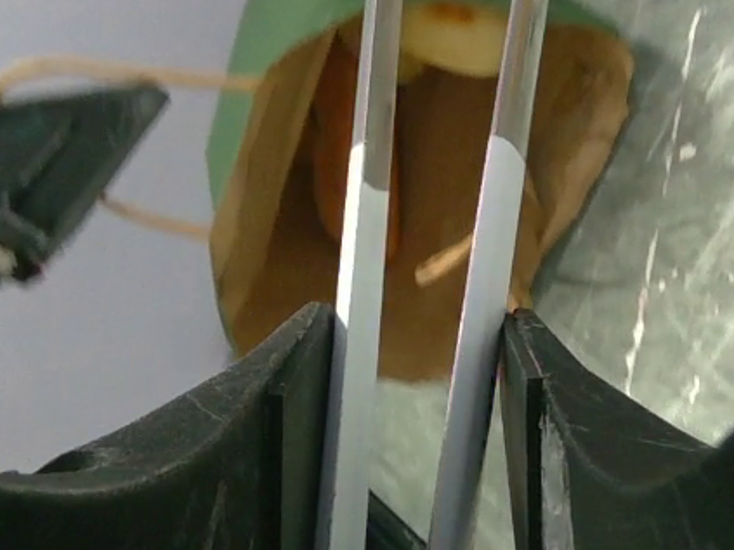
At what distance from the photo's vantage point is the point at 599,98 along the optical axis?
1.155ft

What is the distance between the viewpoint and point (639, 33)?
1.127ft

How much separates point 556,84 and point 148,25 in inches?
18.71

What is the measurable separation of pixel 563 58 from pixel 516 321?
280 mm

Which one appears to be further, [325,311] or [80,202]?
[80,202]

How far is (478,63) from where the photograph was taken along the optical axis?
1.381 feet

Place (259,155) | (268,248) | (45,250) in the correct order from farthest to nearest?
(268,248), (259,155), (45,250)

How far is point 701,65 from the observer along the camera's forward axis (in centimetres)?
31.1

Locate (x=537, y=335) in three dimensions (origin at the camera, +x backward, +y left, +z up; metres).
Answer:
(-0.121, -0.028, -0.010)

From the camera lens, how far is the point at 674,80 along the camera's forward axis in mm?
324

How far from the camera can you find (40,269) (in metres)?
0.310

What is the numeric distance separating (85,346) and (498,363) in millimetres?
677

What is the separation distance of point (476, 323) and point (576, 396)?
43mm

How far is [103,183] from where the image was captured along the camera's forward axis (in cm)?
32.1

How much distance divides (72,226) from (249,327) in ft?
0.337

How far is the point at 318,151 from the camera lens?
509mm

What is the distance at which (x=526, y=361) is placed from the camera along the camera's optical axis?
108mm

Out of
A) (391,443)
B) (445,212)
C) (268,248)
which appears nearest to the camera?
(268,248)

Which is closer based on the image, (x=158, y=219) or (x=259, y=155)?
(x=259, y=155)

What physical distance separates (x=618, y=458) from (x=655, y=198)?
28.6cm

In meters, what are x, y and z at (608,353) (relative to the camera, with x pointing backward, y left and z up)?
(-0.352, -0.115, -0.037)

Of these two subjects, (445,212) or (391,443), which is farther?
(391,443)

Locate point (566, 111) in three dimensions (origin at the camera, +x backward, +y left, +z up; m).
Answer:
(-0.373, -0.102, 0.083)
